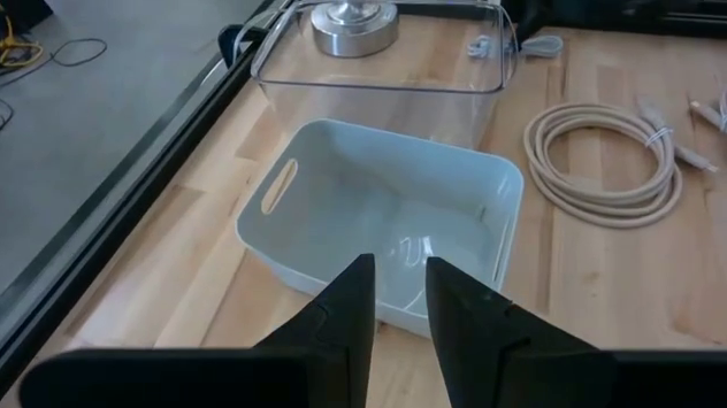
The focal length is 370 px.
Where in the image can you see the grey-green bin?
(387, 209)

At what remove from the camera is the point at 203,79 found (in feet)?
7.418

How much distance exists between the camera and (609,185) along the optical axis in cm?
36.5

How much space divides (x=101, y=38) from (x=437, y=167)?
3.230m

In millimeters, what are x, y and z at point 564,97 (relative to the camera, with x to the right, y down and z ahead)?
(242, -129, 446)

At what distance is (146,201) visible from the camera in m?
0.399

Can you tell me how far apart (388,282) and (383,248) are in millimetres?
33

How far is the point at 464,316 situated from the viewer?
0.242 feet

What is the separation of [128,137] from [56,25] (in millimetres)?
1652

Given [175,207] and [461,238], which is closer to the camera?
[461,238]

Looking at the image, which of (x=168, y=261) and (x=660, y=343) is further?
(x=168, y=261)

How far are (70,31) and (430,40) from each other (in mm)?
3326

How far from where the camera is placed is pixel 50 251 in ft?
5.313

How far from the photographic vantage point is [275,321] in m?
0.316

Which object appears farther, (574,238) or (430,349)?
(574,238)

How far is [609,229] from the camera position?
33.4cm

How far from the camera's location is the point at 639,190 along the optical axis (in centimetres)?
34.6

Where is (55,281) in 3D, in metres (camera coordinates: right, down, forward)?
(-0.287, 0.072, 0.346)
